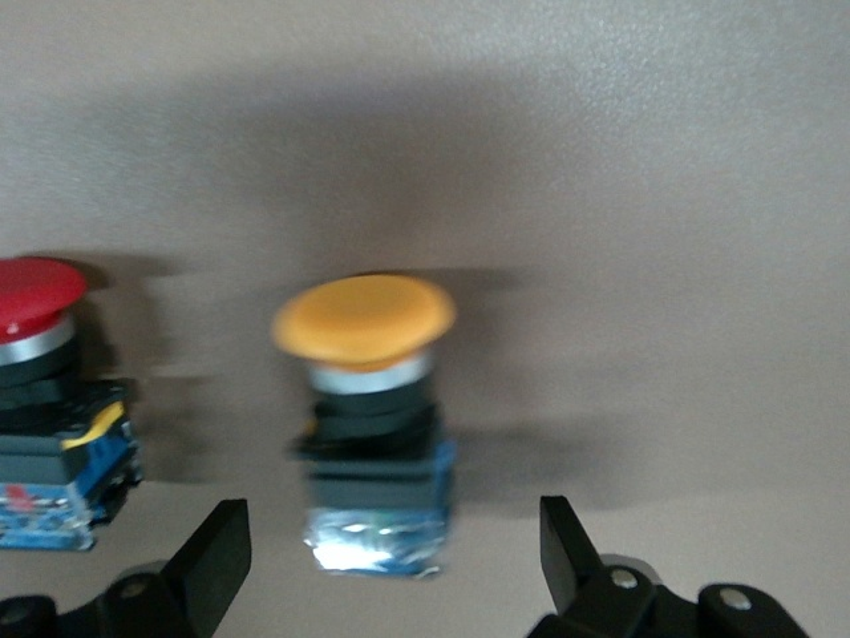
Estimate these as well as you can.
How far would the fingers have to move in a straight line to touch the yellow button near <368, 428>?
Around 5.0cm
